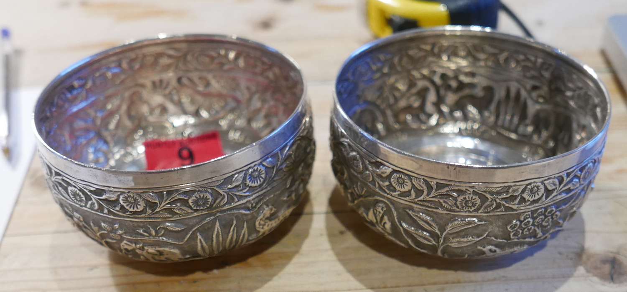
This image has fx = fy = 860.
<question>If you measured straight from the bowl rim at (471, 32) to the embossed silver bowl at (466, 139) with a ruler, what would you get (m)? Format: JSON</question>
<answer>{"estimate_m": 0.052}</answer>
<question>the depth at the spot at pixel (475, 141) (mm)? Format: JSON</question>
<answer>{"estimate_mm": 420}</answer>
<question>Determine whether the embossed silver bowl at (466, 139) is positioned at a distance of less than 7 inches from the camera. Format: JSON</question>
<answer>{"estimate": false}</answer>
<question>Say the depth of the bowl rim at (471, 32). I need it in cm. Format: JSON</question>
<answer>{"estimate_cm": 40.5}</answer>
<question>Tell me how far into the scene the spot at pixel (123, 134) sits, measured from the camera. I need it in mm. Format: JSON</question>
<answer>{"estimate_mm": 426}</answer>
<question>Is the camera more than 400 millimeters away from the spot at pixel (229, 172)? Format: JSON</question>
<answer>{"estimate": false}</answer>
